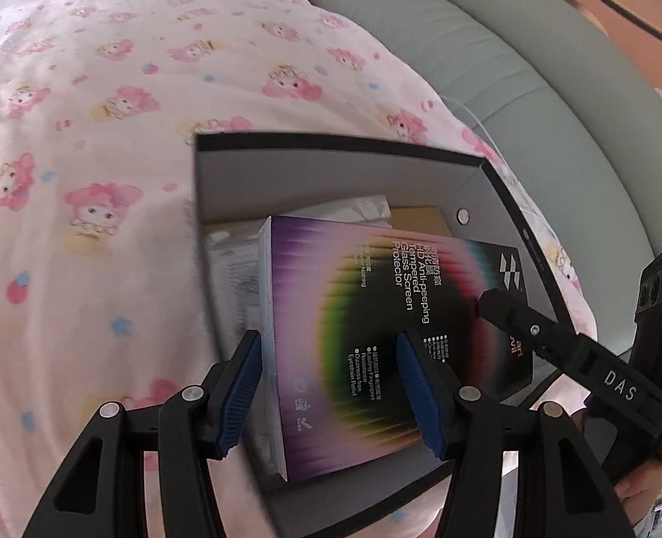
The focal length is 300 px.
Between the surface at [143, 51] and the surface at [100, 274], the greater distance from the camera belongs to the surface at [143, 51].
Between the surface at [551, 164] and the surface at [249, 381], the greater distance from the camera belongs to the surface at [551, 164].
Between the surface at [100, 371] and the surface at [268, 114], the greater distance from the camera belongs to the surface at [268, 114].
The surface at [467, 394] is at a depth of 7.4 centimeters.
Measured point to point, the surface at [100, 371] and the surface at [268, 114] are 33.7 centimeters apart.
